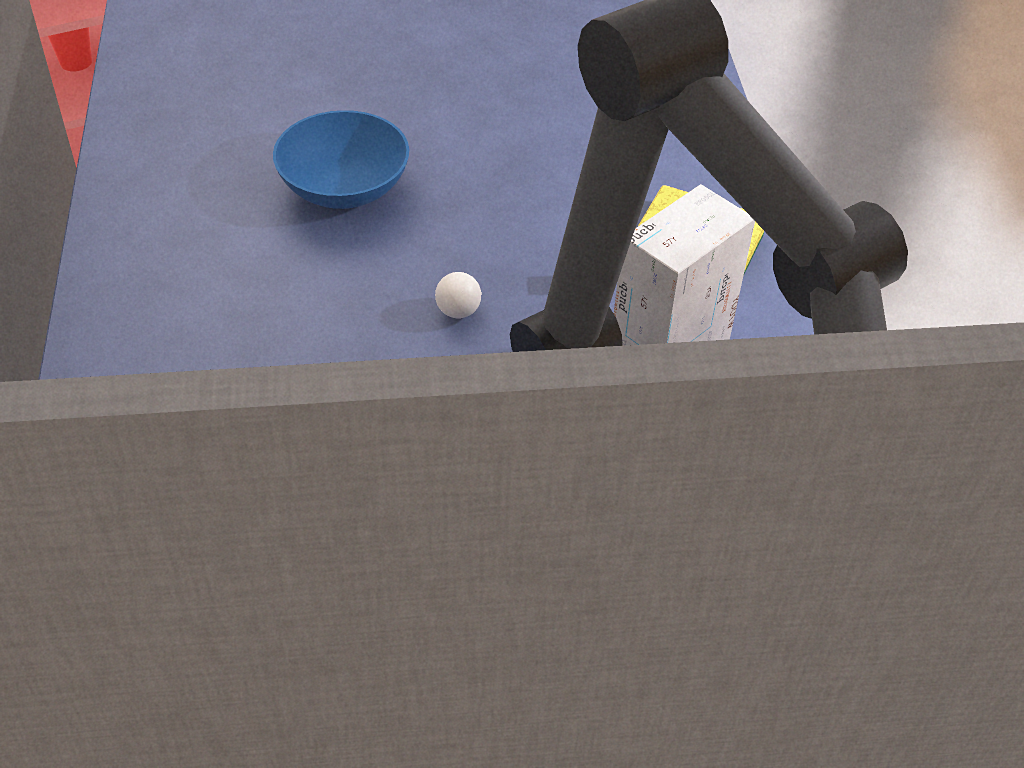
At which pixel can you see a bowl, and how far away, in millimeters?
(341,158), 1372 millimeters

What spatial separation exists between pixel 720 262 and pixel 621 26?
1.199ft

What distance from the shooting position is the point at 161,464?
0.51 metres

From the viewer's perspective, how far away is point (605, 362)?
50.5cm

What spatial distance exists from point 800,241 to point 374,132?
24.70 inches

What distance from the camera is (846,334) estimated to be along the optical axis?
518 mm

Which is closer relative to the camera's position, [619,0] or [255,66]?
[255,66]

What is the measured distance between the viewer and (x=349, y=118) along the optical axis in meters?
1.36

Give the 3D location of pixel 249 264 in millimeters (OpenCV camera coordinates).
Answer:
(-253, -115, 1270)

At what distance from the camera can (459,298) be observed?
1198mm

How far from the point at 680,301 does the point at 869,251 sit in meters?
0.22

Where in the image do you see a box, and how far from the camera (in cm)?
(684, 272), 104.4 cm

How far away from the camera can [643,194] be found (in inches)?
34.28

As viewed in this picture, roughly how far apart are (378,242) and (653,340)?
12.97 inches

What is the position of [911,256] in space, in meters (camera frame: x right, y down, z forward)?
(0.675, -0.215, 2.223)

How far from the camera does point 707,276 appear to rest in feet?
3.54

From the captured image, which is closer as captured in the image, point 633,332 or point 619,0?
point 633,332

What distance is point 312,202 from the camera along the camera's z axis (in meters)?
1.30

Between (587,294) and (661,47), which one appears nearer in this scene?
(661,47)
